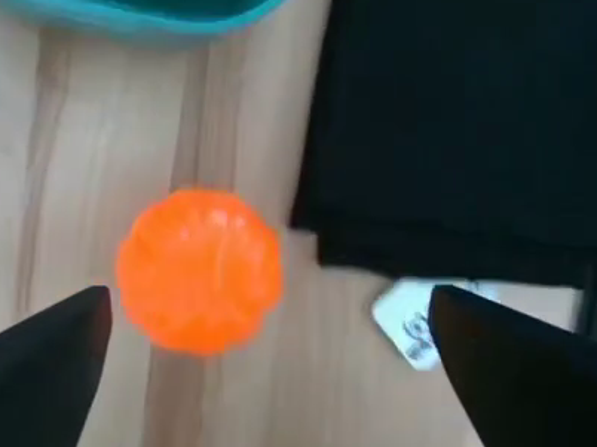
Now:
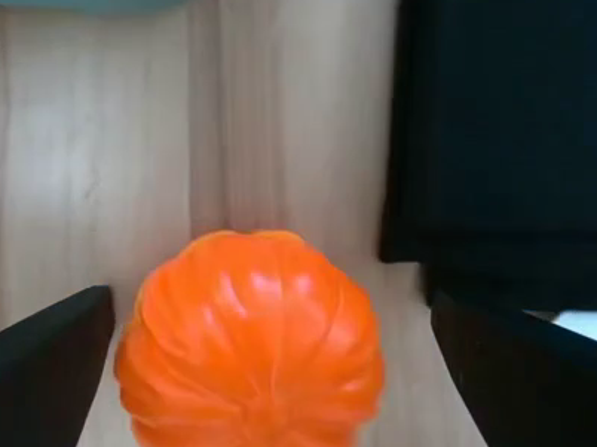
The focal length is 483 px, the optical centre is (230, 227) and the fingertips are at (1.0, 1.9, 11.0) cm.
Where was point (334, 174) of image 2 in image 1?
[267, 168]
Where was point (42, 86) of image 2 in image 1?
[89, 89]
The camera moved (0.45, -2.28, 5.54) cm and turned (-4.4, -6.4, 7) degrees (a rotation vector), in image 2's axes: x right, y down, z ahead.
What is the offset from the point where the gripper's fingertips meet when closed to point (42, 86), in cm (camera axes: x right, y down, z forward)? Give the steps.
Match in image 1: (89, 89)
Lens distortion: small
Corrected for the turn = (89, 89) rotated by (4.4, 6.4, -7) degrees = (125, 68)
Disparity in x = 125 − 42 = 83 px
Pixels from centre = 125 − 230 = -105 px
Depth = (focal length × move right − pixels from centre × move ahead) ÷ disparity = (483 × 0.45 − (-105) × 5.54) ÷ 83 = (217.35 − (-581.7)) ÷ 83 = 799.05 ÷ 83 = 9.6 cm
Right of the camera = (x − centre x) × depth ÷ focal length = (42 − 230) × 9.6 ÷ 483 = -3.7 cm
Down from the camera = (y − centre y) × depth ÷ focal length = (86 − 227) × 9.6 ÷ 483 = -2.8 cm
From the fingertips = (right, down, depth) − fingertips = (-3.7, -2.8, 9.6) − (1.0, 1.9, 11.0) = (-4.7, -4.7, -1.4) cm
Would the fingertips close on that exact spot? no
